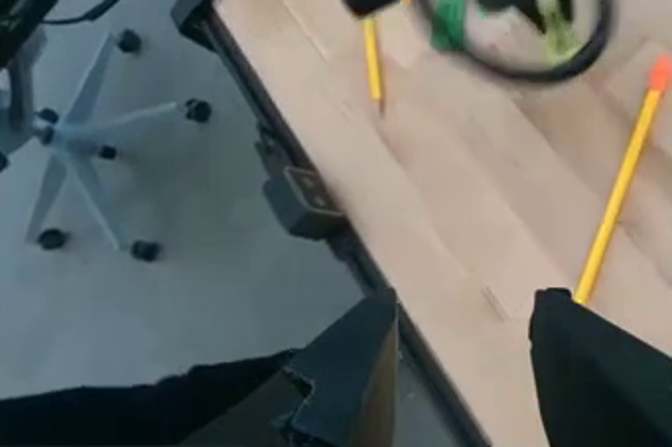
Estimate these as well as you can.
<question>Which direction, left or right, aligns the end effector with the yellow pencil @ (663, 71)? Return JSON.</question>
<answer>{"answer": "right"}</answer>
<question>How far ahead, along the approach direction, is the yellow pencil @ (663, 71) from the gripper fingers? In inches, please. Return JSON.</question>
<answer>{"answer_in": 12.1}</answer>
